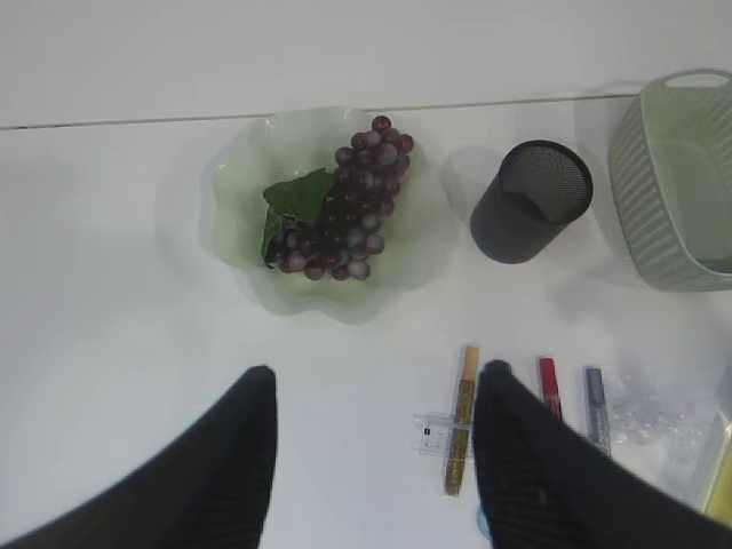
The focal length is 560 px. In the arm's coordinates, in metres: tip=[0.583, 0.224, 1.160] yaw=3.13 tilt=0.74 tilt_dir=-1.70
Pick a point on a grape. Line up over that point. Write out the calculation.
Grape: at (380, 125)
Going straight down, the gripper lands at: (318, 454)
Offset right in the picture ≈ 0.040 m
Offset up in the picture ≈ 0.281 m
Picture right, in the arm's axes = (cos(yaw), sin(yaw)) = (cos(3.13), sin(3.13)) = (-1.000, 0.012)
Picture up, in the arm's axes = (-sin(yaw), cos(yaw)) = (-0.012, -1.000)
Move = offset right × picture right + offset up × picture up = 0.040 × (-1.000, 0.012) + 0.281 × (-0.012, -1.000) = (-0.043, -0.281) m
New position = tip + move = (0.583, 0.224) + (-0.043, -0.281) = (0.540, -0.057) m
Length of the move = √((-0.043)² + (-0.281)²) = 0.284 m
Already lined up (within 0.02 m)? 0.284 ≥ 0.02, so no
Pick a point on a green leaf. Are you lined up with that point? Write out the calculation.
Green leaf: at (299, 197)
Going straight down, the gripper lands at: (318, 454)
Offset right in the picture ≈ -0.031 m
Offset up in the picture ≈ 0.220 m
Picture right, in the arm's axes = (cos(yaw), sin(yaw)) = (cos(3.13), sin(3.13)) = (-1.000, 0.012)
Picture up, in the arm's axes = (-sin(yaw), cos(yaw)) = (-0.012, -1.000)
Move = offset right × picture right + offset up × picture up = -0.031 × (-1.000, 0.012) + 0.220 × (-0.012, -1.000) = (0.028, -0.220) m
New position = tip + move = (0.583, 0.224) + (0.028, -0.220) = (0.611, 0.004) m
Length of the move = √(0.028² + (-0.220)²) = 0.222 m
Lined up (within 0.02 m)? 0.222 ≥ 0.02, so no
